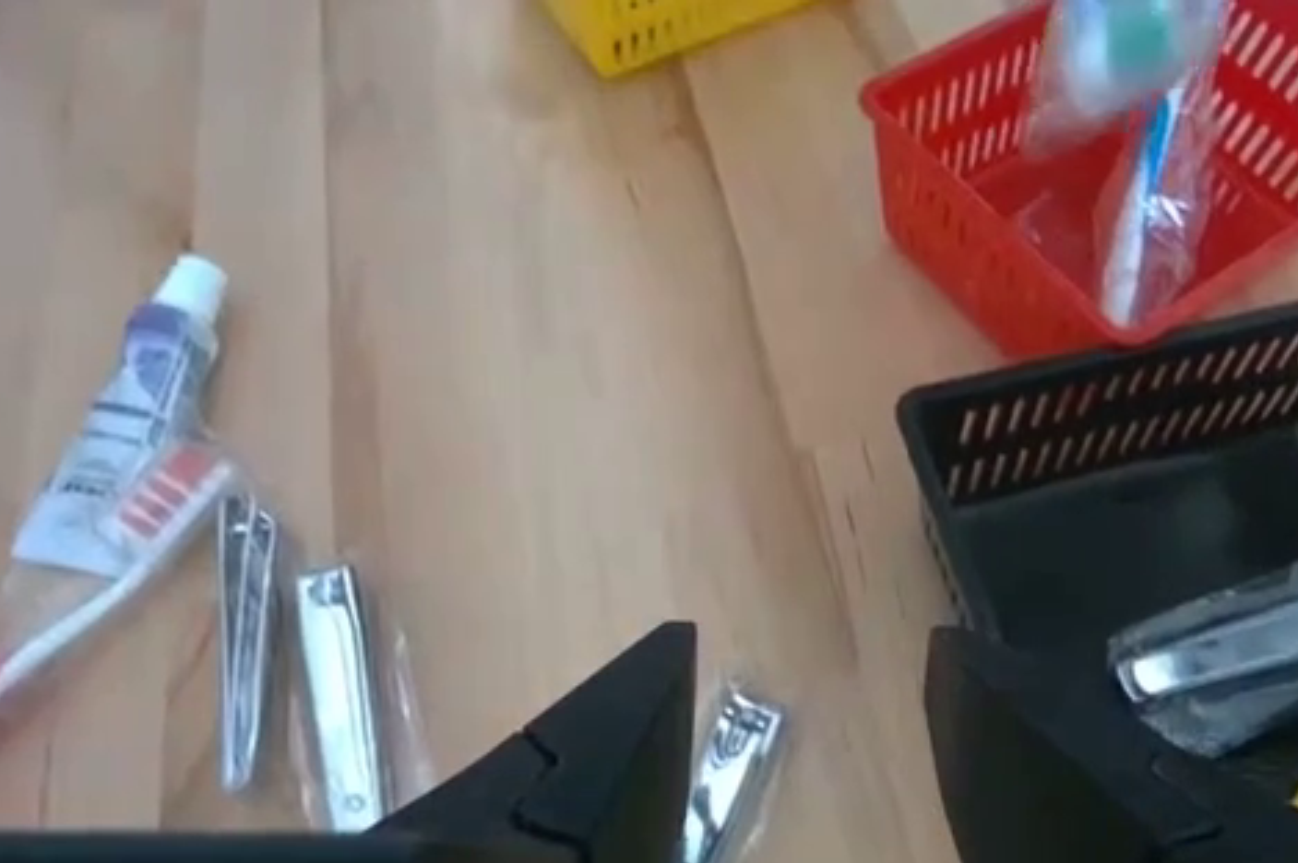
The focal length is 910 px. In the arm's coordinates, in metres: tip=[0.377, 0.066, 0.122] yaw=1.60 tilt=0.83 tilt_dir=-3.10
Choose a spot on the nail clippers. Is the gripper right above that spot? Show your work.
Nail clippers: pixel (732, 770)
Where the gripper would land: (791, 815)
Error right in the image ≈ -0.016 m
Error up in the image ≈ 0.010 m
Image right, in the arm's axes = (cos(yaw), sin(yaw)) = (cos(1.60), sin(1.60)) = (-0.029, 1.000)
Image up, in the arm's axes = (-sin(yaw), cos(yaw)) = (-1.000, -0.029)
Move = error right × image right + error up × image up = -0.016 × (-0.029, 1.000) + 0.010 × (-1.000, -0.029) = (-0.010, -0.016) m
Goal = tip + move = (0.377, 0.066) + (-0.010, -0.016) = (0.367, 0.050) m
Length of the move = √((-0.010)² + (-0.016)²) = 0.019 m
Lined up (within 0.02 m)? 0.019 < 0.02, so yes
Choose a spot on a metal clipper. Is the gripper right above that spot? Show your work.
Metal clipper: pixel (1241, 651)
Where the gripper would land: (791, 815)
Error right in the image ≈ 0.120 m
Error up in the image ≈ 0.041 m
Image right, in the arm's axes = (cos(yaw), sin(yaw)) = (cos(1.60), sin(1.60)) = (-0.029, 1.000)
Image up, in the arm's axes = (-sin(yaw), cos(yaw)) = (-1.000, -0.029)
Move = error right × image right + error up × image up = 0.120 × (-0.029, 1.000) + 0.041 × (-1.000, -0.029) = (-0.044, 0.119) m
Goal = tip + move = (0.377, 0.066) + (-0.044, 0.119) = (0.333, 0.185) m
Length of the move = √((-0.044)² + 0.119²) = 0.127 m
Lined up (within 0.02 m)? 0.127 ≥ 0.02, so no
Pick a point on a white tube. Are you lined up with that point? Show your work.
White tube: pixel (131, 416)
Where the gripper would land: (791, 815)
Error right in the image ≈ -0.193 m
Error up in the image ≈ 0.109 m
Image right, in the arm's axes = (cos(yaw), sin(yaw)) = (cos(1.60), sin(1.60)) = (-0.029, 1.000)
Image up, in the arm's axes = (-sin(yaw), cos(yaw)) = (-1.000, -0.029)
Move = error right × image right + error up × image up = -0.193 × (-0.029, 1.000) + 0.109 × (-1.000, -0.029) = (-0.103, -0.196) m
Goal = tip + move = (0.377, 0.066) + (-0.103, -0.196) = (0.274, -0.130) m
Length of the move = √((-0.103)² + (-0.196)²) = 0.221 m
Lined up (within 0.02 m)? 0.221 ≥ 0.02, so no
